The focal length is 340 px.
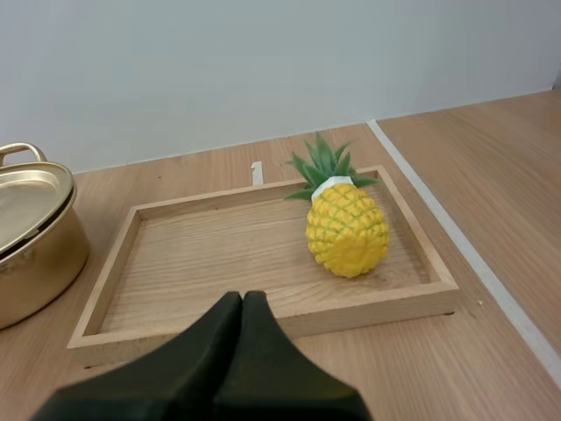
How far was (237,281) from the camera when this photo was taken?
26.9 cm

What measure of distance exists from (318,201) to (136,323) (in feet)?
0.54

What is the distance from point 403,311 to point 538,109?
1.253ft

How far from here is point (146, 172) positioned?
0.46 m

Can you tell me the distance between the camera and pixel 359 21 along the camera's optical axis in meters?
0.40

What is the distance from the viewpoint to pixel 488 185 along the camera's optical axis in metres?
0.33

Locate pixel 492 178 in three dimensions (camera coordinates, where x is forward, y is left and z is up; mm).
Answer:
(336, -209, 35)

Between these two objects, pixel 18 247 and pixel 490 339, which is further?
pixel 18 247

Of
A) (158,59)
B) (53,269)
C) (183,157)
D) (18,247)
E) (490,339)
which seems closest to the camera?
(490,339)

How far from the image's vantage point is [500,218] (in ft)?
0.95

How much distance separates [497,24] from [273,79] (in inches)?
11.05

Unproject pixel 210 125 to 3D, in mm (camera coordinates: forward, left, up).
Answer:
(461, 97, 120)

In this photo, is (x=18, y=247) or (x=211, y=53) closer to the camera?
(x=18, y=247)

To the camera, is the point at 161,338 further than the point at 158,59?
No

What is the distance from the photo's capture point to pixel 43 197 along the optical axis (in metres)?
0.29

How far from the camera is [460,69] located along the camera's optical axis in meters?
0.44

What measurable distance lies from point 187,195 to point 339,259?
22.9 centimetres

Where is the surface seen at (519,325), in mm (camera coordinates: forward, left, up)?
(214, -150, -71)

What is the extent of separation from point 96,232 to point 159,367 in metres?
0.35

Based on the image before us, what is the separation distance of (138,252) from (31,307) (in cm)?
9.2

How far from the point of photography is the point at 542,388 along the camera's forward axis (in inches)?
7.26

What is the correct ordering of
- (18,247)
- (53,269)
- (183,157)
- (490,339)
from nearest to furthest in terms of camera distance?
(490,339) → (18,247) → (53,269) → (183,157)

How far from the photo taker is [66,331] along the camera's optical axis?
26.6 centimetres
